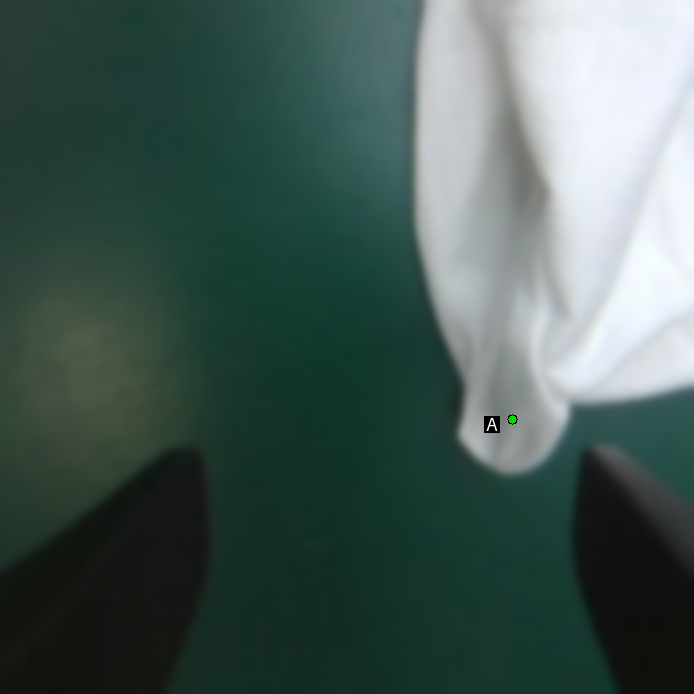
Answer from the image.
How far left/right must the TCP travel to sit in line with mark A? 3.4cm to the right.
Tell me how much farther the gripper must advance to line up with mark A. 8.0cm.
